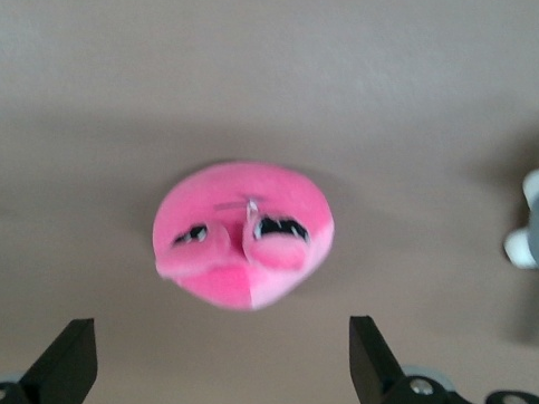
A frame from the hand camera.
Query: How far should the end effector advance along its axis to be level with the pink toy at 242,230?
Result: 0.203 meters.
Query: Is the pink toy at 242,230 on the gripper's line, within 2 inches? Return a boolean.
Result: True
